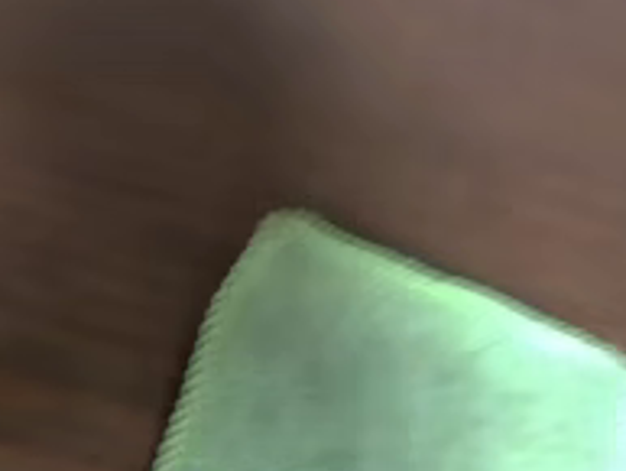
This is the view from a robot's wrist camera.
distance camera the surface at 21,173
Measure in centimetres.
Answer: about 19.4 cm
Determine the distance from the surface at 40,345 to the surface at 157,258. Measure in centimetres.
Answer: about 2.9 cm
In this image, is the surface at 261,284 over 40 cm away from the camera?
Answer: nope
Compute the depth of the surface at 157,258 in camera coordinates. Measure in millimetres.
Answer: about 201 mm
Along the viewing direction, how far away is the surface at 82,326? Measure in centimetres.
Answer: about 19.0 cm
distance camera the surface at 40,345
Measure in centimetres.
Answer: about 18.6 cm
